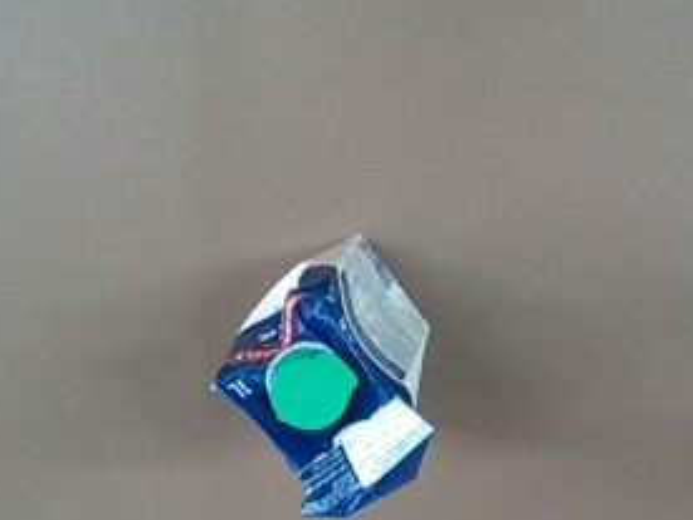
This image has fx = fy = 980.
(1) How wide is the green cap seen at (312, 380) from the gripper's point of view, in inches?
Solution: 1.3 inches.
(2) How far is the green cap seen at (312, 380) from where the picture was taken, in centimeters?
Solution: 37.7 centimeters.
